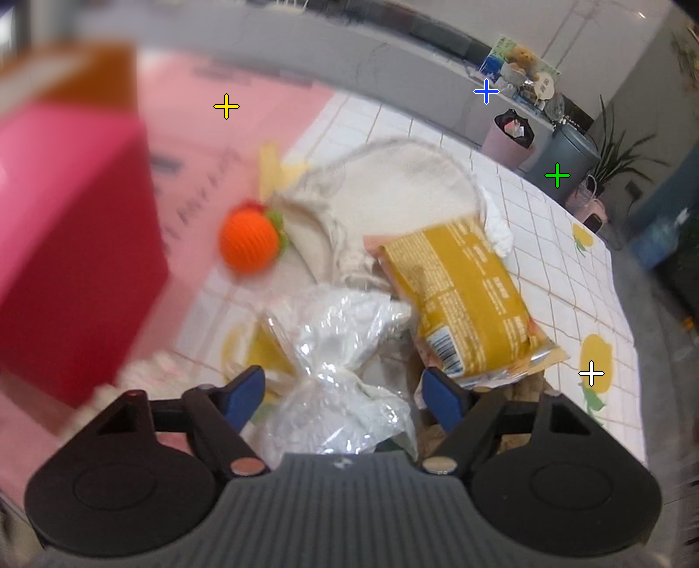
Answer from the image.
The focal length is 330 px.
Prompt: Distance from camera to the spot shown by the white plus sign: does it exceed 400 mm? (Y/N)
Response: N

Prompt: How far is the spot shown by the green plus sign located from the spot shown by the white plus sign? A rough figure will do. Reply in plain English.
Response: 1329 mm

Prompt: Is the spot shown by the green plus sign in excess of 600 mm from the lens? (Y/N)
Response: Y

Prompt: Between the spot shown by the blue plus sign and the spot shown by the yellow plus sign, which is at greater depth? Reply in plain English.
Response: I think the spot shown by the blue plus sign.

